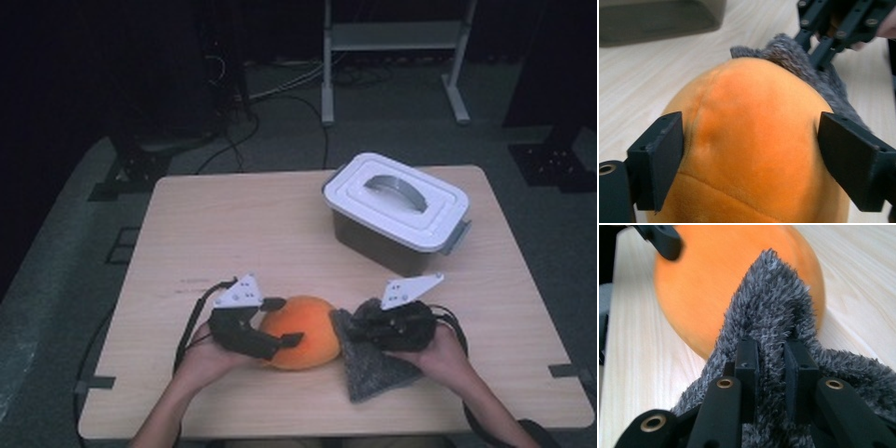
[request] Is pixel (708, 10) more than 7 inches from where the picture was taken? (Y/N)
[reply] Y
[request] If I'm looking through this camera, how far away is the ball near (754, 148)? Answer in inches. Digits only.
[reply] 3.3
[request] Estimate, in the real 3D scene, the distance from pixel (771, 154) to the ball near (754, 148). Answer in inches. Digits only.
[reply] 0.3
[request] Which is nearer in depth, pixel (771, 154) or pixel (769, 9)?
[reply] pixel (771, 154)
[request] For this image, determine the depth of pixel (762, 163). Answer in inches. Digits only.
[reply] 3.3
[request] Where along the depth axis is pixel (755, 73), counting from the camera? Answer in inches. Digits only.
[reply] 3.9
[request] What distance separates pixel (826, 202) from the camera? Answer in inches. Digits only.
[reply] 3.5
[request] What distance separates pixel (769, 9) from pixel (826, 202)? Answer in inches. Digits only.
[reply] 15.7
